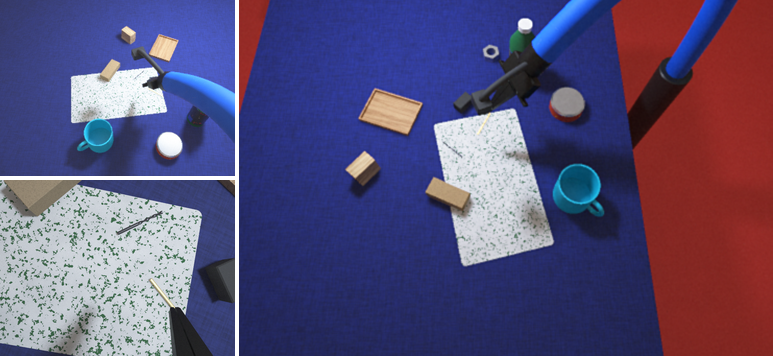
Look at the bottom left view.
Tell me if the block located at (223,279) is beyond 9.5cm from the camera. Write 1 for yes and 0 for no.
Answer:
1
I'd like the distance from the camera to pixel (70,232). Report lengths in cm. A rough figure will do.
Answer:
21cm.
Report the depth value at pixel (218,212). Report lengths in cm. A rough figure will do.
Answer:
22cm.
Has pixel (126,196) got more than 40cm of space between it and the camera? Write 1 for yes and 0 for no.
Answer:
0
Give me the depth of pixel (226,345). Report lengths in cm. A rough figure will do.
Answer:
22cm.
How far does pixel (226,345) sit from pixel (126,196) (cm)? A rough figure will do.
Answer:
23cm.
